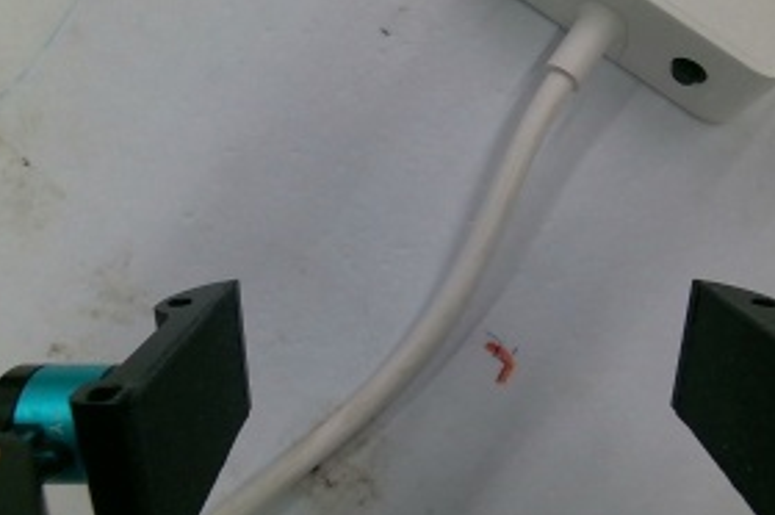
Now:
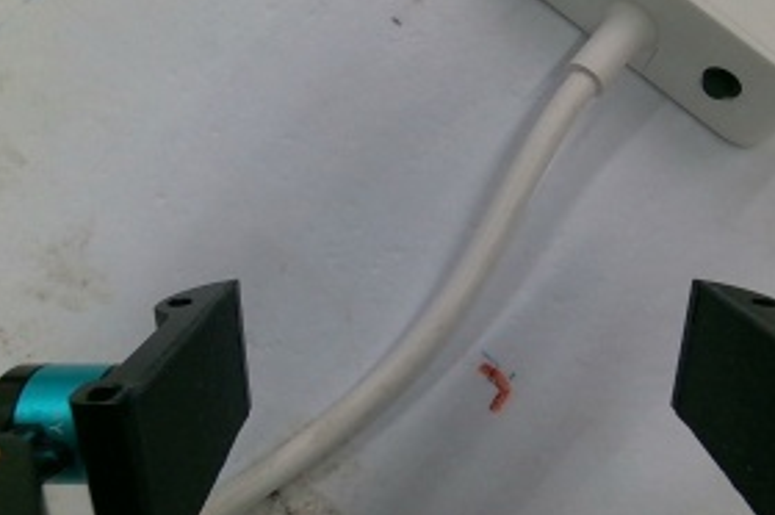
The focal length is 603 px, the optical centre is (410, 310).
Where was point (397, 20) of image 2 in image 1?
[385, 31]
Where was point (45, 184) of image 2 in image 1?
[85, 213]
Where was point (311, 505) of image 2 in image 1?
[347, 476]
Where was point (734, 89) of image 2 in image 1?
[701, 77]
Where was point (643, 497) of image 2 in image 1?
[638, 448]
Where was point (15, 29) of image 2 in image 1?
[39, 72]
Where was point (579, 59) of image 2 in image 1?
[555, 59]
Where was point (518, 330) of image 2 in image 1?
[518, 310]
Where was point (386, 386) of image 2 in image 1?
[403, 369]
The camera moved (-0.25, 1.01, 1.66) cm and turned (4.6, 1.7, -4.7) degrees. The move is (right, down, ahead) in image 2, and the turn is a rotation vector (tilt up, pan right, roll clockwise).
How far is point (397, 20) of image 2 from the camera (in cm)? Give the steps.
Match in image 1: (385, 31)
Lens distortion: small
Without the rotation = (385, 31) rotated by (-4.6, -1.7, 4.7) degrees = (388, 86)
Shift in y = 86 - 20 = 66 px
Pixels from centre = 86 - 310 = -224 px
Depth = (focal length * move down - pixels from centre * move ahead) / shift = (603 * 1.01 - (-224) * 1.66) / 66 = (609.03 - (-371.84)) / 66 = 980.87 / 66 = 14.9 cm
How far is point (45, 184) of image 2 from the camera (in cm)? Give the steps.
Match in image 1: (85, 213)
Lens distortion: small
Without the rotation = (85, 213) rotated by (-4.6, -1.7, 4.7) degrees = (73, 234)
Shift in y = 234 - 184 = 50 px
Pixels from centre = 234 - 310 = -76 px
Depth = (focal length * move down - pixels from centre * move ahead) / shift = (603 * 1.01 - (-76) * 1.66) / 50 = (609.03 - (-126.16)) / 50 = 735.19 / 50 = 14.7 cm
